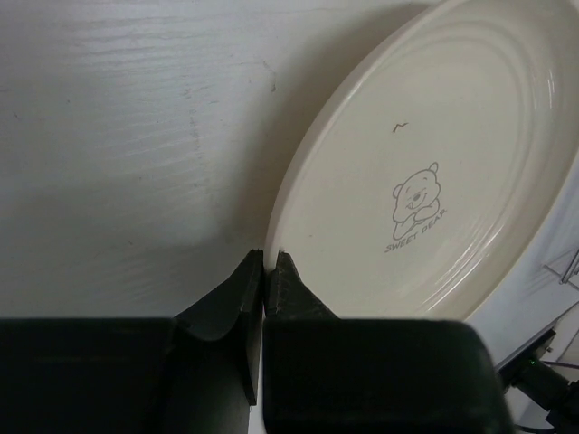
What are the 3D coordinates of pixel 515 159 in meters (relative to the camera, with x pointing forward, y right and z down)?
(0.202, 0.133, -0.035)

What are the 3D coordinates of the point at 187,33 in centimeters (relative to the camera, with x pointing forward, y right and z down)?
(10.3, -2.8, -5.5)

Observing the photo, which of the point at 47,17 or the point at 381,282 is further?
the point at 381,282

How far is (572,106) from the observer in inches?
7.18

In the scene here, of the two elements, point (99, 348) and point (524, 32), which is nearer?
point (99, 348)

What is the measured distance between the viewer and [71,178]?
0.342ft

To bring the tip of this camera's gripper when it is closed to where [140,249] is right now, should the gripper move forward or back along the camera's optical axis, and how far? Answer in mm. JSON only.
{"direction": "back", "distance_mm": 23}

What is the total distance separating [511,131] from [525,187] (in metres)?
0.04

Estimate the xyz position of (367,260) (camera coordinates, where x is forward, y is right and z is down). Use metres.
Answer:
(0.181, 0.043, 0.021)

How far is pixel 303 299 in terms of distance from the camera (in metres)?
0.09

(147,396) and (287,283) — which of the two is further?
(287,283)

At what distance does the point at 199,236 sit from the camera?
13.8 cm

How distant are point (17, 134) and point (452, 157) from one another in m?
0.18

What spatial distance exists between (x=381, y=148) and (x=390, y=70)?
31 millimetres

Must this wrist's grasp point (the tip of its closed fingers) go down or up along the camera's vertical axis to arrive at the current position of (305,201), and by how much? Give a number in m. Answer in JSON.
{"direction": "up", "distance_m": 0.024}

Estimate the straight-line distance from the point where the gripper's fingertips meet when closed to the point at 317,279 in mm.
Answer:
30

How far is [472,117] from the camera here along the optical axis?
6.72 inches

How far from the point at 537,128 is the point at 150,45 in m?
0.20

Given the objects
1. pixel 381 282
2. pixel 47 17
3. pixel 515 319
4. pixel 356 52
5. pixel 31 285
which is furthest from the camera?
pixel 515 319

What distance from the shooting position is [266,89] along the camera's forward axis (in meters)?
0.12

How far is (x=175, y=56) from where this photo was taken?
10.4 cm

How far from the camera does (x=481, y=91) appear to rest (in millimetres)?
165

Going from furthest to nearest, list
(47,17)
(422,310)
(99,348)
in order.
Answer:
(422,310) → (47,17) → (99,348)

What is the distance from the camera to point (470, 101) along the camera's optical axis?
0.540ft

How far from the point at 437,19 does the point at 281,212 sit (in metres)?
0.09

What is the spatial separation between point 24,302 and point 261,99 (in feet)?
0.34

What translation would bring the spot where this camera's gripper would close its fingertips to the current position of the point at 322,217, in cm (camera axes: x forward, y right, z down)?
(0.0, 2.2, -1.8)
